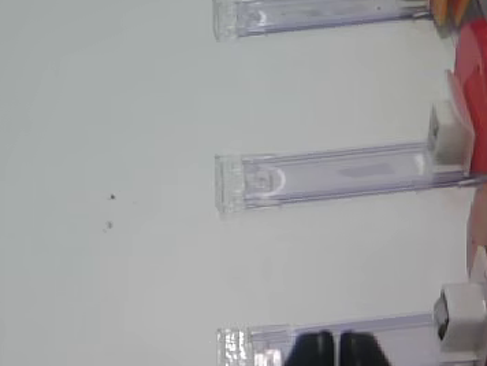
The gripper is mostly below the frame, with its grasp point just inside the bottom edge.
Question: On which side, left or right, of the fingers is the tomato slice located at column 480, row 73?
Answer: right

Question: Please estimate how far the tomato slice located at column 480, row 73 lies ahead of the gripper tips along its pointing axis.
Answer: 9.3 in

